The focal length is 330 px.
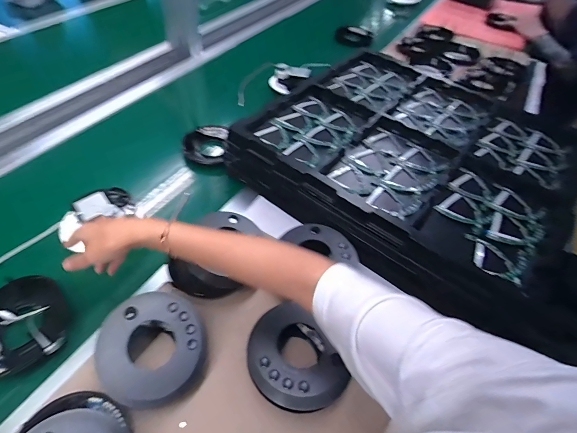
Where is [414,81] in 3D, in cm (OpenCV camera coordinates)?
(27.8, -30.3, 76.7)

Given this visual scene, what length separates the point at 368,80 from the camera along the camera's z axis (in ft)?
2.579

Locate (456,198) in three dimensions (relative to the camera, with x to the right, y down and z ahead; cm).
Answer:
(27.1, -3.0, 56.5)

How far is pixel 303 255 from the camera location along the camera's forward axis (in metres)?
0.341

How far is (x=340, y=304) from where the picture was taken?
30.3 centimetres

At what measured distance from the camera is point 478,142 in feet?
2.189

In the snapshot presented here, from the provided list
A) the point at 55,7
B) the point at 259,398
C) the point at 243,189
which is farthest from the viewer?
the point at 55,7

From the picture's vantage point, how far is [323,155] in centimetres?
58.5

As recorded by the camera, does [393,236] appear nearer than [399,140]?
Yes

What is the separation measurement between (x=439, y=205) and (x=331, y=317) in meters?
0.340

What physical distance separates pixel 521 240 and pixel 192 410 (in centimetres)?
51.3

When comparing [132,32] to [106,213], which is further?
[132,32]

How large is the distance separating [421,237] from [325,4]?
33.93 inches

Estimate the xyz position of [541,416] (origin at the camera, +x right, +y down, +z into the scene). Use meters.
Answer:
(0.144, 0.115, 0.204)

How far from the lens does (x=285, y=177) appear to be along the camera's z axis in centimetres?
55.1

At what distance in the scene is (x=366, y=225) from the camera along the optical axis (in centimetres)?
50.4

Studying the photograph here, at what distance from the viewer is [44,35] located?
1279 millimetres

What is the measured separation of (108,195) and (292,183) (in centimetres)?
31.6

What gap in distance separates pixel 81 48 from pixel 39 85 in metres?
0.263

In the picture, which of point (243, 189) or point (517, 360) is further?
point (243, 189)

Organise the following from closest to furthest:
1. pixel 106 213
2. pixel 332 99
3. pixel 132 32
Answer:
pixel 106 213 < pixel 332 99 < pixel 132 32

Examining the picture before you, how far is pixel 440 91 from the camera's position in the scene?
0.775m

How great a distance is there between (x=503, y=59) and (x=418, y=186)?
737 mm
